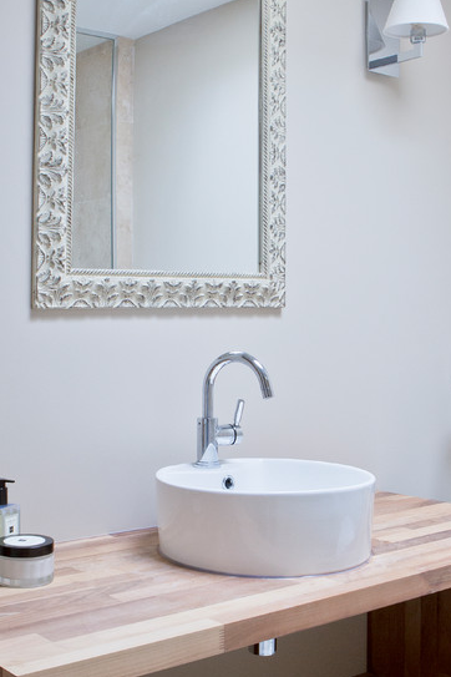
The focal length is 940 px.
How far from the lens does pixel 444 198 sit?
2569mm

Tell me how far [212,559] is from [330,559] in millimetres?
197

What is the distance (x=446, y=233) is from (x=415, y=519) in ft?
3.00

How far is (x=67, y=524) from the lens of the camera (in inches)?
70.5

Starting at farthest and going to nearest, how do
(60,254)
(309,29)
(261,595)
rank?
(309,29), (60,254), (261,595)

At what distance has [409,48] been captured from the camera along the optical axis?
2.38 m

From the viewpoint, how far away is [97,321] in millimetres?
1834

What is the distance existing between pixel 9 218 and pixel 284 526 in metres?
0.74

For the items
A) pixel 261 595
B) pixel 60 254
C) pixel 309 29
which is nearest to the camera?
pixel 261 595

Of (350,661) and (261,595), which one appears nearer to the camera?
(261,595)

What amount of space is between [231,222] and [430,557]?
0.81 meters

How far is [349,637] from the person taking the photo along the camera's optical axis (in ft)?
7.64

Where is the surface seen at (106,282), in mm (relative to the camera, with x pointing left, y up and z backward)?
(231, 108, -1823)

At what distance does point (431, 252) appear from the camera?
99.6 inches

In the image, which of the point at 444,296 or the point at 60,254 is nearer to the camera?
the point at 60,254

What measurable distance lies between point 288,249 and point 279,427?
0.41m

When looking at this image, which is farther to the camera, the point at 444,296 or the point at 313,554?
the point at 444,296

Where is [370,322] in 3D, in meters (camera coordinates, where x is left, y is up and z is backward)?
(-0.36, 0.04, -2.36)

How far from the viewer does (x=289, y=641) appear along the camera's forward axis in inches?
86.7

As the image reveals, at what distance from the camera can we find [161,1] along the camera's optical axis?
6.27ft

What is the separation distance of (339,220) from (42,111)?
83 centimetres

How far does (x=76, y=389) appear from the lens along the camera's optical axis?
1.80 m

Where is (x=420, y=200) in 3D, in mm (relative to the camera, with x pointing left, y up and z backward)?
(-514, 364, -2497)
